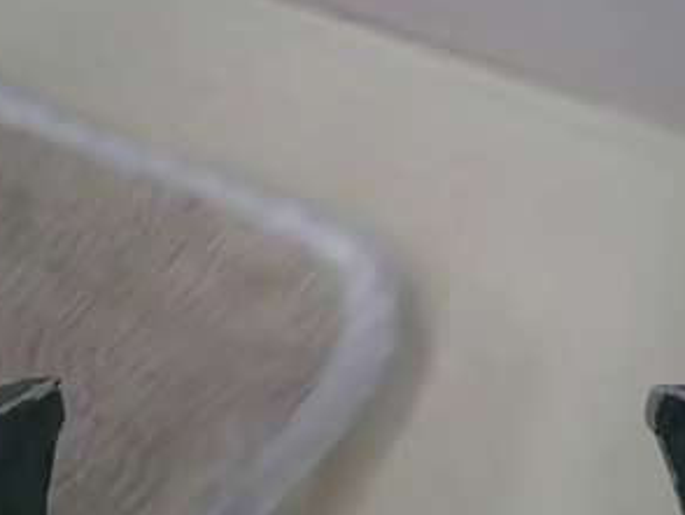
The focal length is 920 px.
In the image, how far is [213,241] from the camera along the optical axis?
186 mm

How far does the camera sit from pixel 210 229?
0.618 feet

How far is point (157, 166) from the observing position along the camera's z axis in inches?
7.78

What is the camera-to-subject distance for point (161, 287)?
0.581 feet

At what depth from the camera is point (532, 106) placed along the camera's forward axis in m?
0.23

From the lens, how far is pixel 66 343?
167mm

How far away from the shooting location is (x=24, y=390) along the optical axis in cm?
9.4
